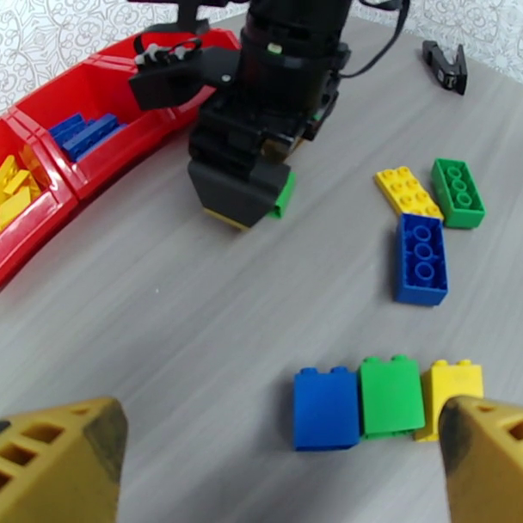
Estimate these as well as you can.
**Question:** How far left/right must the TCP travel to sit in line with the blue lego @ (326, 396) (metres)?
**Answer:** Roughly 0.024 m right.

**Question:** Tell me whether the hand should shift up or down, as the wrist camera sees it, to point at the blue brick @ (80, 144).
**Answer:** Go up.

**Question:** Determine how far the end effector tips are from the yellow brick @ (403, 189). (in metres)
**Answer:** Around 0.237 m to the yellow brick @ (403, 189).

**Question:** How far ahead of your fingertips is the blue lego @ (326, 396), counting only the way the gripper faces (metres)?
**Answer:** 0.057 m ahead.

**Question:** How much reach is still needed along the approach axis to get level with the blue brick @ (80, 144) (metres)?
**Answer:** Around 0.262 m forward.

